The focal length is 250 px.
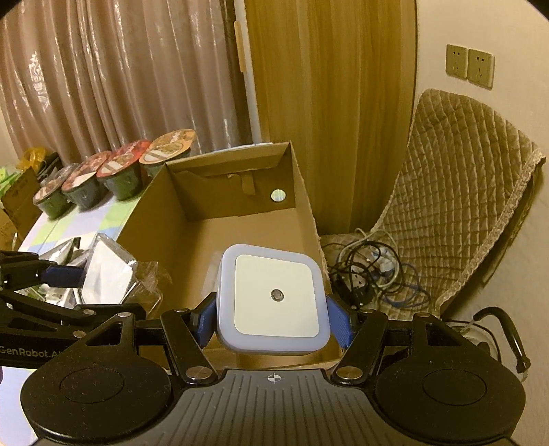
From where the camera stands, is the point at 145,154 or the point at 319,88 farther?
the point at 319,88

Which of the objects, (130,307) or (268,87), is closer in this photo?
(130,307)

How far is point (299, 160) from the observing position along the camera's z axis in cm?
76.4

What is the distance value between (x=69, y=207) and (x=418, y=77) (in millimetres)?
1140

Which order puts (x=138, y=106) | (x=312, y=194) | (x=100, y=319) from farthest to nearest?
(x=138, y=106) → (x=312, y=194) → (x=100, y=319)

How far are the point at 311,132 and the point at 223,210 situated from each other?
0.414 metres

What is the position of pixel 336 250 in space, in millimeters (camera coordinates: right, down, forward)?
(191, 38, 773)

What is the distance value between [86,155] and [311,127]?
1.499m

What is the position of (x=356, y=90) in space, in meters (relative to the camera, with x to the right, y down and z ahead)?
(0.238, -0.426, 0.626)

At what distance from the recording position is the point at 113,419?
35 mm

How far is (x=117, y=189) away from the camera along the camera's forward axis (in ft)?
1.749

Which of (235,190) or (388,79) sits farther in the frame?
(388,79)

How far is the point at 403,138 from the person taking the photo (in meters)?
0.745

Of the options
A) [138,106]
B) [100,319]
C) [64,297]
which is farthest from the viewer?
[138,106]

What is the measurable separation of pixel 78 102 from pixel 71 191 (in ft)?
3.858

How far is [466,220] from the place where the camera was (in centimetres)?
46.3

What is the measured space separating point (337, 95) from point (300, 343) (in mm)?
711

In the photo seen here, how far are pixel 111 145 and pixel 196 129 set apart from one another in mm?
577

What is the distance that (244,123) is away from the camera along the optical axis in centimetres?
145.8

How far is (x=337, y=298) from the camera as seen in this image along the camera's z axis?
127mm

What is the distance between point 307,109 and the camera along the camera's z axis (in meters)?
0.655

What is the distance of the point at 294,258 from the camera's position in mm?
144

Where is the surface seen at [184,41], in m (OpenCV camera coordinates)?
(-0.497, -1.091, 1.053)
